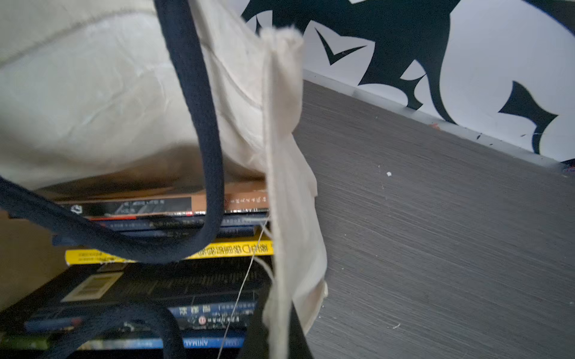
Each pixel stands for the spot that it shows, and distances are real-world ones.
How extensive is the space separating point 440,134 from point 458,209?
12.2 centimetres

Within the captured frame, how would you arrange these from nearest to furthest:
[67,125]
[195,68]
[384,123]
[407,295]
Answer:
[195,68]
[67,125]
[407,295]
[384,123]

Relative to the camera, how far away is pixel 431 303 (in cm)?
29.1

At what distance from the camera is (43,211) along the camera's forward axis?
11.0 cm

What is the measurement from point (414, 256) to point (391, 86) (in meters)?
0.268

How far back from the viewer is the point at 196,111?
0.337ft

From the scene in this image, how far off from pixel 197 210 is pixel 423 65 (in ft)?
1.211

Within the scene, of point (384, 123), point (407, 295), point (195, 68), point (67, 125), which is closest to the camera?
point (195, 68)

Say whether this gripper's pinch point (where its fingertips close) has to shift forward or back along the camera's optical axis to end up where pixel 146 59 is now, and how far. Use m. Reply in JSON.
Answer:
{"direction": "forward", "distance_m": 0.027}

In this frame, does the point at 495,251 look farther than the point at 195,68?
Yes

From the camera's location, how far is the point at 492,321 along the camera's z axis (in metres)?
0.286

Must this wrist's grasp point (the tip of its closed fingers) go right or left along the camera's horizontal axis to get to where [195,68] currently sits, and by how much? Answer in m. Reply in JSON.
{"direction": "left", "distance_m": 0.040}

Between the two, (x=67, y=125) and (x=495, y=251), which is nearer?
(x=67, y=125)

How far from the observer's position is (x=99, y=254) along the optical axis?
0.533 ft

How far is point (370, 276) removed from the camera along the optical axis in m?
0.299

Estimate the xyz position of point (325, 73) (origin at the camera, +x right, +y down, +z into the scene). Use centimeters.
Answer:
(9.1, -19.2, 38.6)

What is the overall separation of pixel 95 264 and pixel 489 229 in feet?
1.682

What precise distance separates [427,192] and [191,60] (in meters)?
0.373

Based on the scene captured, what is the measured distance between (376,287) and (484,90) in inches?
12.53

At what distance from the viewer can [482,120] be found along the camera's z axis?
13.50 inches

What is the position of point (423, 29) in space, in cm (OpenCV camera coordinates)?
(19.2, -18.7, 26.5)

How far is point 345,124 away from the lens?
353 millimetres

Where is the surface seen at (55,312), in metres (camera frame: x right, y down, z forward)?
(-0.159, 0.088, 0.144)

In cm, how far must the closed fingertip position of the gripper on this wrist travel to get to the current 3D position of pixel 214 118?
8.9

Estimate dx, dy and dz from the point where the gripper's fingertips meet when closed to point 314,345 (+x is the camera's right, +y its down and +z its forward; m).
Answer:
(0.051, 0.163, 0.185)

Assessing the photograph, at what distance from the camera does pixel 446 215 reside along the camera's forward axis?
0.318m

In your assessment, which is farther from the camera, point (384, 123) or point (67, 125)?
point (384, 123)
